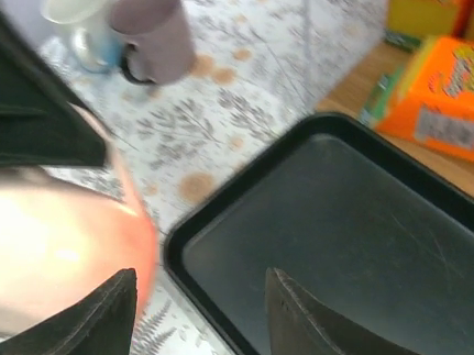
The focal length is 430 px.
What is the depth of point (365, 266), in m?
0.387
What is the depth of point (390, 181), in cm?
41.7
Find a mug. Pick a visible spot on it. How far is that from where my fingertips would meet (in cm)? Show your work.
Where the fingertips would meet: at (199, 278), depth ≈ 14.9 cm
Mug: at (149, 19), depth ≈ 51.1 cm
Forward = object depth − fingertip depth = 51.1 − 14.9 = 36.2 cm
Right of the fingertips ≈ -6.4 cm
Down from the fingertips ≈ -26.1 cm
Distance = √(forward² + right² + down²) = √(36.2² + (-6.4)² + (-26.1)²) = 45.1 cm
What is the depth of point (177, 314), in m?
0.410
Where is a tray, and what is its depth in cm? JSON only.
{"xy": [333, 207], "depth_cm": 42.0}
